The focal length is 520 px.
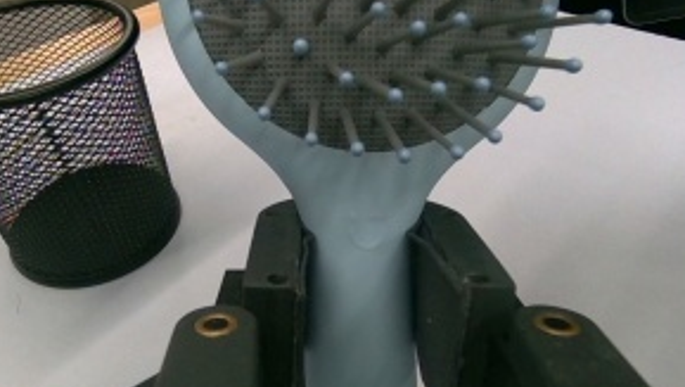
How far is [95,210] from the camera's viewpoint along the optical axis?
0.657 feet

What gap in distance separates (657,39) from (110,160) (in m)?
0.385

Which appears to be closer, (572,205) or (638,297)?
(638,297)

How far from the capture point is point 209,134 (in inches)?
12.16

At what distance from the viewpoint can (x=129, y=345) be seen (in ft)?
0.649

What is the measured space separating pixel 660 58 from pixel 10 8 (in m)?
0.392

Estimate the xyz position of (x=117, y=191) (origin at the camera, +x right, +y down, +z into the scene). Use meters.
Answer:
(-0.092, -0.001, 0.203)

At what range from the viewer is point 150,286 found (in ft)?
0.724

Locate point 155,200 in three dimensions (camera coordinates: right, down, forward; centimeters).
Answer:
(-8.4, 0.3, 22.5)

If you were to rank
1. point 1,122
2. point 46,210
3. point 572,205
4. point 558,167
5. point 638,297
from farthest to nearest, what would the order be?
point 558,167 > point 572,205 > point 638,297 > point 46,210 > point 1,122

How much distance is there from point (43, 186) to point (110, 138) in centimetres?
3.0

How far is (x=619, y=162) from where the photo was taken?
0.283 meters

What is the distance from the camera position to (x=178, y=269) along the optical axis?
0.748 feet

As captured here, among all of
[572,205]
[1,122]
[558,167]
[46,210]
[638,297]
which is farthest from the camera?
[558,167]

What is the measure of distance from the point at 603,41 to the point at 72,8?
0.354 meters

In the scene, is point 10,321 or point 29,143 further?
point 10,321

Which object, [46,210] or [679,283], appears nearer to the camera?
[46,210]

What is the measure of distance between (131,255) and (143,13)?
0.359 meters

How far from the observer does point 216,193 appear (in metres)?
0.268

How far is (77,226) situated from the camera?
0.657 ft

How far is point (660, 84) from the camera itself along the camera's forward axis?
34.3 cm

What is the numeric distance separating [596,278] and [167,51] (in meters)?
0.330

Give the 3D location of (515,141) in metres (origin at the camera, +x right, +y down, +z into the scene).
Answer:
(0.097, -0.029, 0.301)
